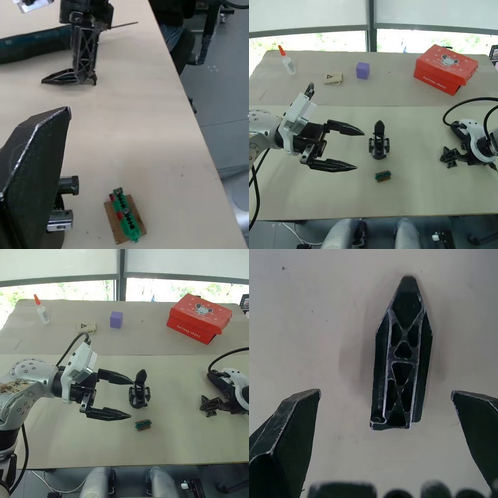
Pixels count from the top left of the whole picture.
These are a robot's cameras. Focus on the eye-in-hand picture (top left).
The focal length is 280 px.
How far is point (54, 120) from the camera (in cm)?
8.4
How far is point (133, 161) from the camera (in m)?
0.301
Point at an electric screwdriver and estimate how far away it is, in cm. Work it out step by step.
Location: (24, 47)
Endpoints: (25, 34), (30, 58)
Span in the image = √((30 − 25)² + (58 − 34)²) = 25 px
True span ≈ 3.6 cm
Depth = focal length × true span ÷ span in the image = 280 × 3.6 ÷ 25 = 40.3 cm
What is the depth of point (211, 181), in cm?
28.7
